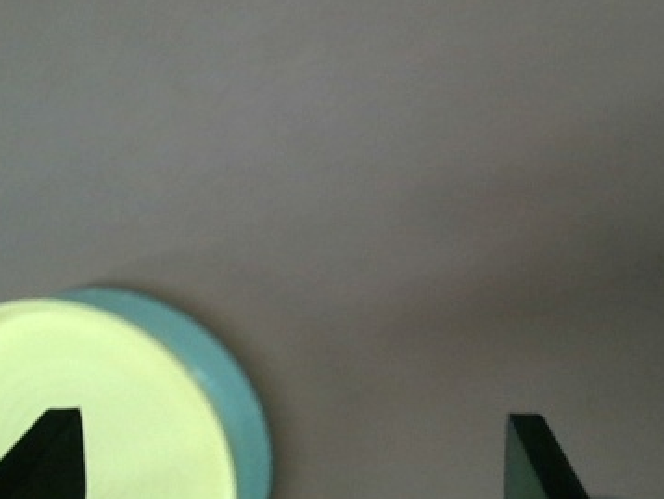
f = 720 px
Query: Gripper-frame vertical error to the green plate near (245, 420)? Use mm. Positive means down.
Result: +86
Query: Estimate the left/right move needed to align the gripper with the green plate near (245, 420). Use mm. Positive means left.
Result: +40
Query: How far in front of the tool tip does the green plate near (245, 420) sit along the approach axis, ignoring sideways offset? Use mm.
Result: 182
